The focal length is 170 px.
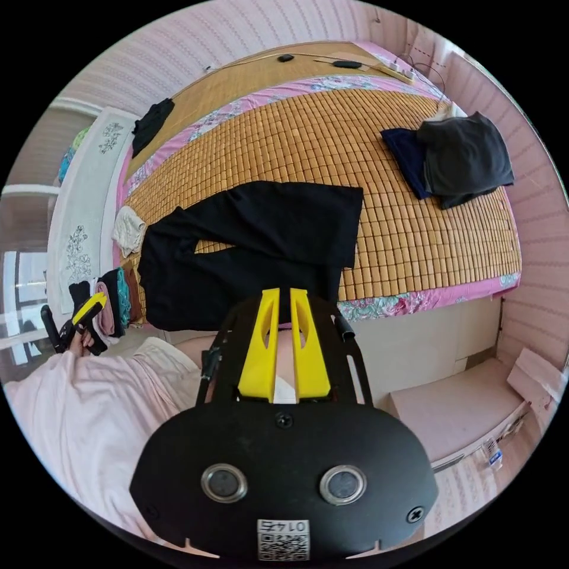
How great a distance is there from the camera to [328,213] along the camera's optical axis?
41.5 centimetres

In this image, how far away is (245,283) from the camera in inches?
19.57

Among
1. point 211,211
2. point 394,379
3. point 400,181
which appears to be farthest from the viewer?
point 394,379

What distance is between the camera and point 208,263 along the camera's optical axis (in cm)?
51.4

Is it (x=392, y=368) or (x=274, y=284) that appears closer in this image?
(x=274, y=284)

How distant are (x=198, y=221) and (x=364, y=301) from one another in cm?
58.5

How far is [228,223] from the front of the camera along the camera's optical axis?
0.490 metres

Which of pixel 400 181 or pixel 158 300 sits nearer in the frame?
pixel 400 181

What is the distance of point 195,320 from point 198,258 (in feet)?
0.752

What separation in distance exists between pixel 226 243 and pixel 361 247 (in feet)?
1.360

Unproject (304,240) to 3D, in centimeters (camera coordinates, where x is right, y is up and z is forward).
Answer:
(5.3, 13.7, 44.0)

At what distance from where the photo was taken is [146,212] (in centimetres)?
64.1

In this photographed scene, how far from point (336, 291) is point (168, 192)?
2.786ft

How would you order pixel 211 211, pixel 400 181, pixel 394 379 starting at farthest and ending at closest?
pixel 394 379 > pixel 211 211 > pixel 400 181

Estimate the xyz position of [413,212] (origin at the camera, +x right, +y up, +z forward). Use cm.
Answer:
(37.3, 22.7, 36.3)

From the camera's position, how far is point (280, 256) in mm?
462

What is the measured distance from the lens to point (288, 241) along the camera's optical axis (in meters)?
0.452

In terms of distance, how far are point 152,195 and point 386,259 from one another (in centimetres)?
110.5

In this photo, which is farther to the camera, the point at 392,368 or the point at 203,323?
the point at 392,368

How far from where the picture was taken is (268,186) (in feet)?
1.513

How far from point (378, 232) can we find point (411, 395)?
110.6 centimetres

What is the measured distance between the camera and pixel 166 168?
59.4cm

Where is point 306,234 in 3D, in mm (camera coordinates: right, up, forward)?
(58, 155, 438)
